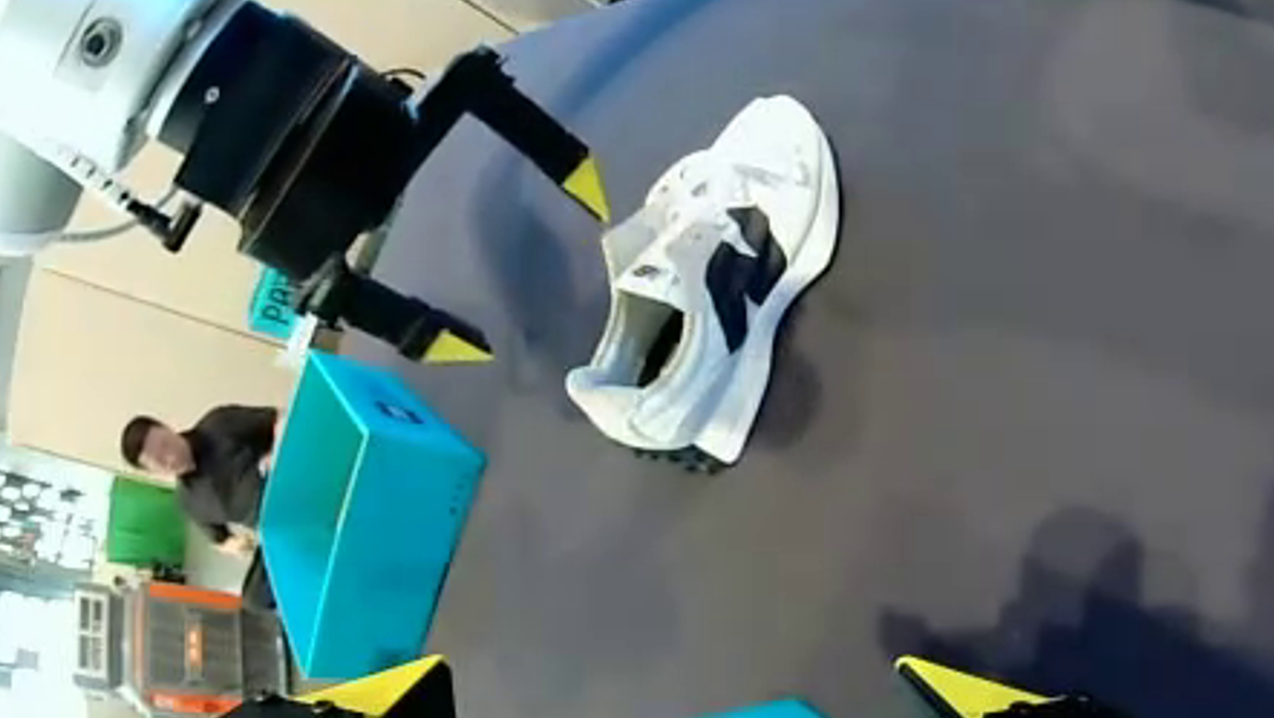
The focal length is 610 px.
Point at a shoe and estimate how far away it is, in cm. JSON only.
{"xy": [733, 235], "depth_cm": 37.3}
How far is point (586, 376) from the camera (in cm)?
38.5
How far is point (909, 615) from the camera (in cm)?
32.5
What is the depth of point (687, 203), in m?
0.367
